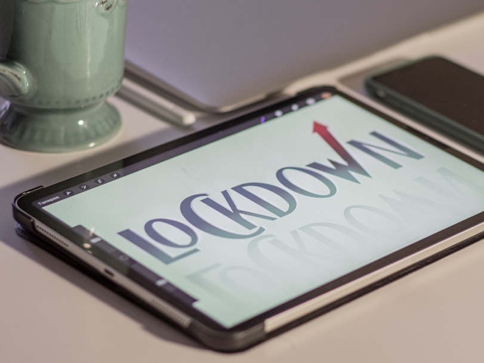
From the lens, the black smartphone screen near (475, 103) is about 88.3 cm away.
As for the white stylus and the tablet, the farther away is the white stylus.
